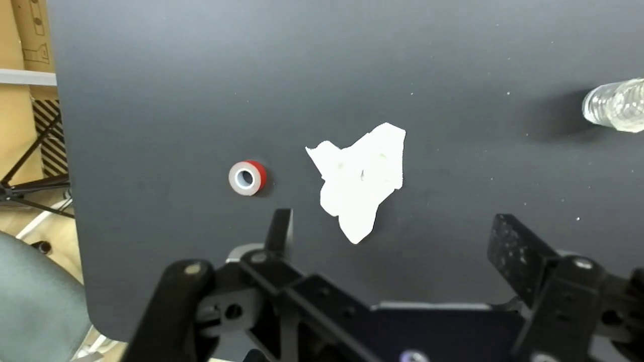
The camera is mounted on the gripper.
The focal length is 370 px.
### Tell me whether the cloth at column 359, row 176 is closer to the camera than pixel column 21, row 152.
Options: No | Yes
Yes

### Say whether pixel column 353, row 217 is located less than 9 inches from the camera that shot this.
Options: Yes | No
No

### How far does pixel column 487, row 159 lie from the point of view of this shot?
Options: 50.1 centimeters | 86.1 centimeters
50.1 centimeters

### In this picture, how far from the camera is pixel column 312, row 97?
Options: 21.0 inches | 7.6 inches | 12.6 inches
21.0 inches

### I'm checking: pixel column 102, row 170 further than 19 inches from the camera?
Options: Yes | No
Yes

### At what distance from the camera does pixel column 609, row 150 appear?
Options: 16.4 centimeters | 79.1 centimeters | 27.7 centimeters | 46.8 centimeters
46.8 centimeters

